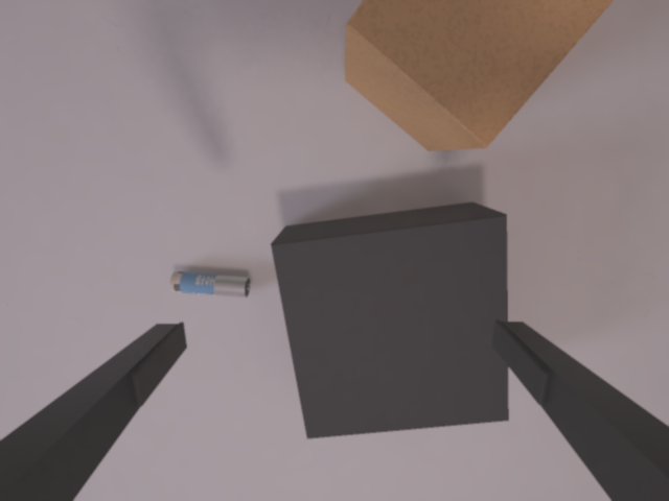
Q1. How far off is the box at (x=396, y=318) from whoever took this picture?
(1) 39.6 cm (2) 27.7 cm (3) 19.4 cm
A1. 3

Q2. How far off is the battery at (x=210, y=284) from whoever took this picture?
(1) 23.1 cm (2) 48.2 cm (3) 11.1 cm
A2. 1

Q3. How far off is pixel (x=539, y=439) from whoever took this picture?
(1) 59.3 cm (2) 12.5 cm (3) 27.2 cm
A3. 3

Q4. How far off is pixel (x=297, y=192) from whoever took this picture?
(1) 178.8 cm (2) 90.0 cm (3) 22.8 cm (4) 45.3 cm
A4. 3

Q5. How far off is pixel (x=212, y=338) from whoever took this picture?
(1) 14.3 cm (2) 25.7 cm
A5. 2

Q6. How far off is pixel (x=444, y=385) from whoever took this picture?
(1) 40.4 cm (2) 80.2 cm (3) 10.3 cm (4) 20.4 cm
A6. 4

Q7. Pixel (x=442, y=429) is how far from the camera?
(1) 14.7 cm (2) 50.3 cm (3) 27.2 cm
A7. 3

